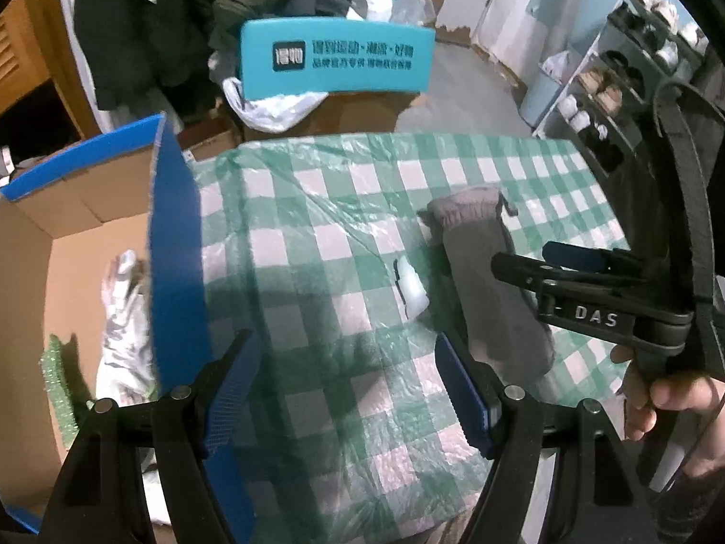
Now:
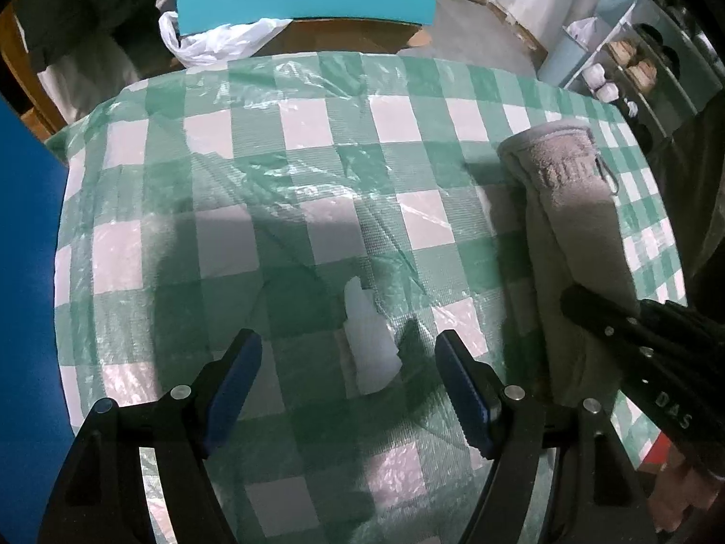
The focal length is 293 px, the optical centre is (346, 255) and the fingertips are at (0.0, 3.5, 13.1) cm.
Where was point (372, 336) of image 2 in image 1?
[414, 283]
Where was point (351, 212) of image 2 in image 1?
[395, 228]
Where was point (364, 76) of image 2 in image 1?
[393, 149]
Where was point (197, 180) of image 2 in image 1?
[311, 209]
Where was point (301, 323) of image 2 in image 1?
[375, 282]
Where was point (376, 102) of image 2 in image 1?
[401, 165]
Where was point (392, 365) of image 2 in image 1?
[425, 300]
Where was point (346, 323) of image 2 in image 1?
[399, 280]
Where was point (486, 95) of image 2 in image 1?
[465, 153]
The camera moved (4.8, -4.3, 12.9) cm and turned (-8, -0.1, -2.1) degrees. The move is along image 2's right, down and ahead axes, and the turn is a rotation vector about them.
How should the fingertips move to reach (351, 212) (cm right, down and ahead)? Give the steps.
Same point in image 1: (395, 228)
Lens distortion: small
With the camera's turn undone = (395, 228) rotated by (8, 0.1, 2.1) degrees = (398, 188)
Disparity in x = 398 − 351 = 47 px
Pixels from centre = 398 − 346 = 52 px
Depth = (focal length × move right − pixels from centre × move ahead) / disparity = (293 × 4.8 − 52 × 12.9) / 47 = (1406.4 − 670.8) / 47 = 735.6 / 47 = 15.7 cm
Right of the camera = (x − centre x) × depth / focal length = (351 − 346) × 15.7 / 293 = 0.3 cm
Down from the camera = (y − centre y) × depth / focal length = (212 − 255) × 15.7 / 293 = -2.3 cm
Offset = (right, down, depth) − fingertips = (0.3, -2.3, 15.7) − (0.0, 3.5, 13.1) = (0.3, -5.8, 2.6) cm
Is that point where the fingertips would close? no
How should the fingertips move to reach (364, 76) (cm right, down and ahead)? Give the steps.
Same point in image 1: (393, 149)
Lens distortion: too large to triangulate
Estimated depth ≈ 16.8 cm
Right of the camera ≈ 1.2 cm
Down from the camera ≈ -11.8 cm
Offset = (right, down, depth) − fingertips = (1.2, -11.8, 16.8) − (0.0, 3.5, 13.1) = (1.2, -15.3, 3.7) cm
Is that point where the fingertips would close? no
